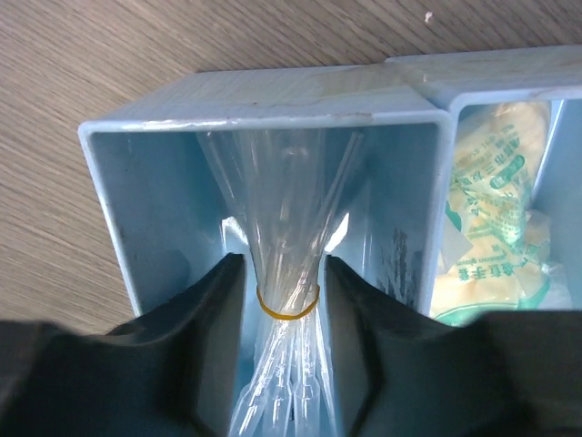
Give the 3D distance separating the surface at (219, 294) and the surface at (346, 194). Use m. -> 0.071m.
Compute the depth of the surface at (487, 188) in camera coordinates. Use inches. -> 5.1in.
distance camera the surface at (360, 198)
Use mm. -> 149mm.
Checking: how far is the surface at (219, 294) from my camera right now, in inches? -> 3.9in.
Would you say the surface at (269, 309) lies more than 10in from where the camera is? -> No.
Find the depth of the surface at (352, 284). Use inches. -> 4.2in.
